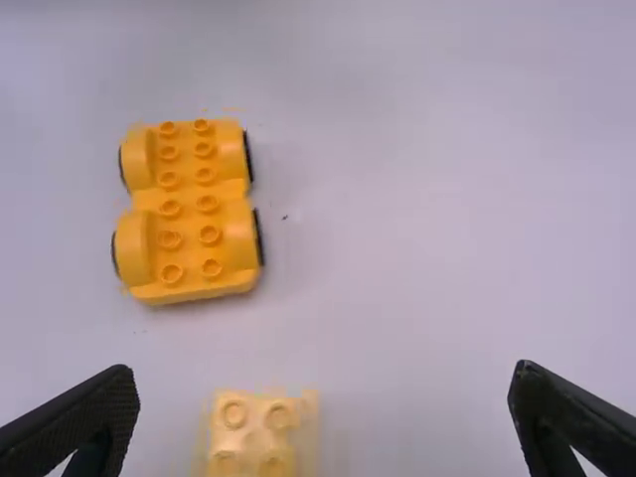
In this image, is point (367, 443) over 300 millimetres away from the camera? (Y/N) N
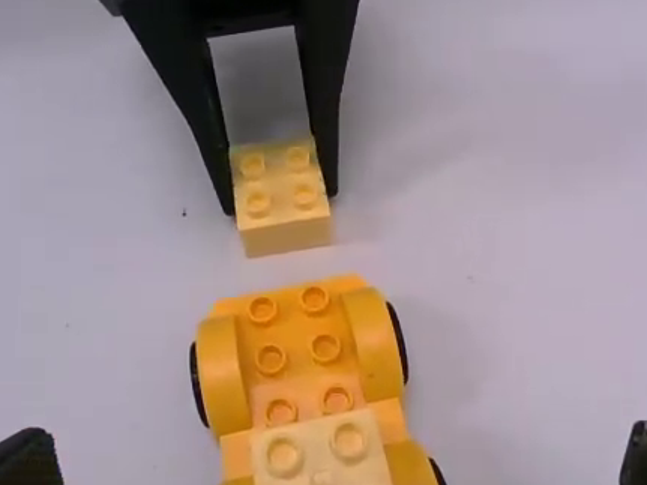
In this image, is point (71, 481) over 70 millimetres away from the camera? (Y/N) Y
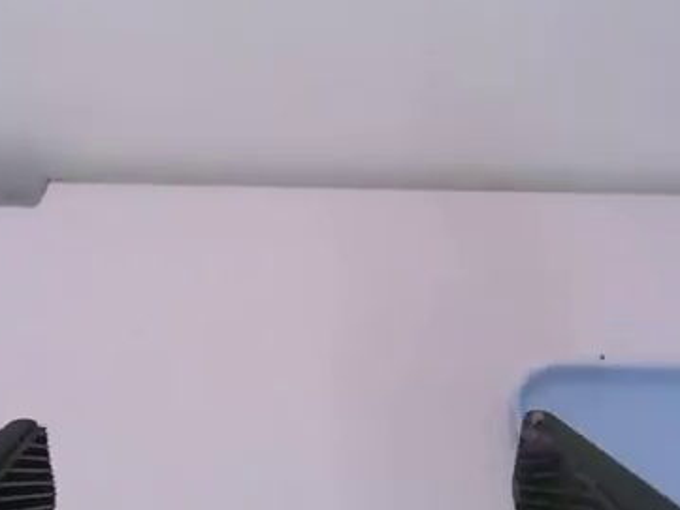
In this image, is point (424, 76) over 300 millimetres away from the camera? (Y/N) Y
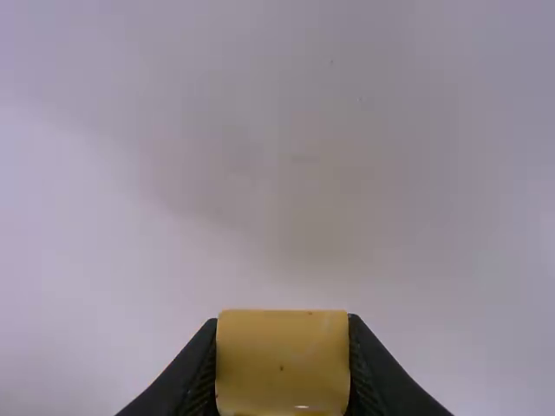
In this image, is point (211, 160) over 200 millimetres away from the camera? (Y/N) N
